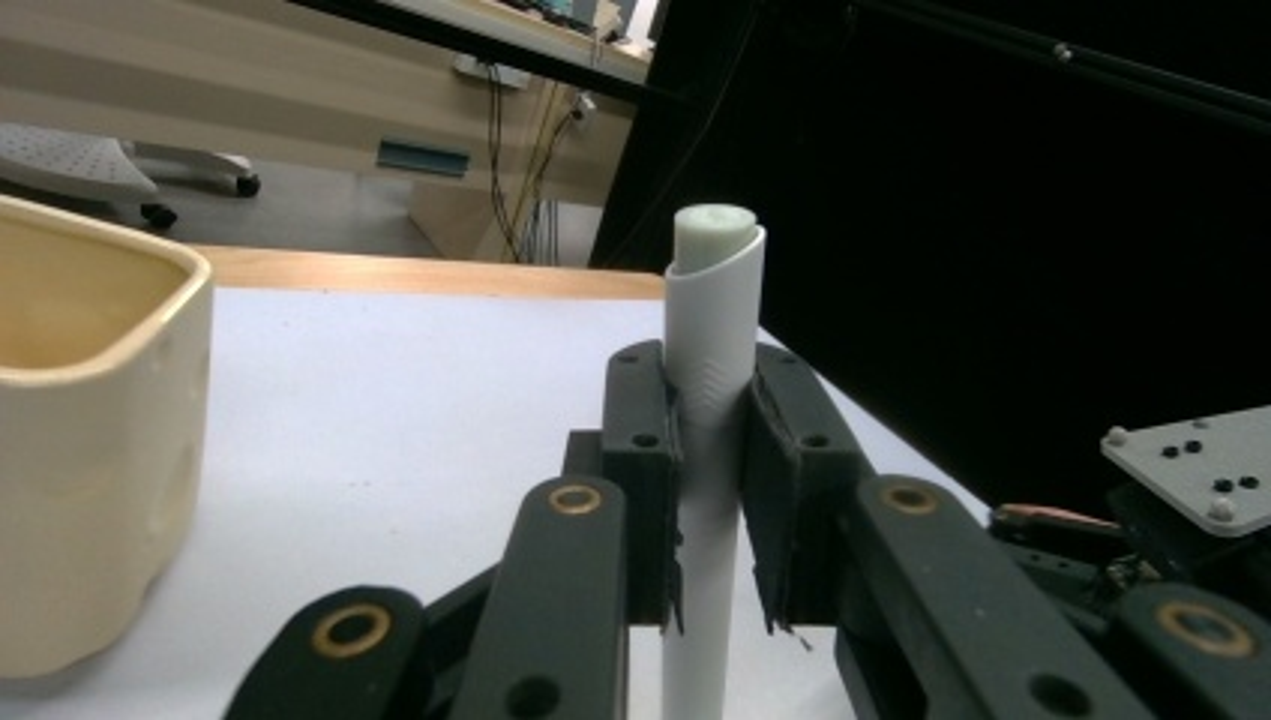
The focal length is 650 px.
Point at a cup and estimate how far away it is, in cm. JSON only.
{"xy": [103, 286], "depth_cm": 20.0}
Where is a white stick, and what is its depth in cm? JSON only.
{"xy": [717, 268], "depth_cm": 8.9}
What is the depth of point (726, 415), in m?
0.10
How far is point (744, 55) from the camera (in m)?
1.38
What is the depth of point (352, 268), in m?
0.49
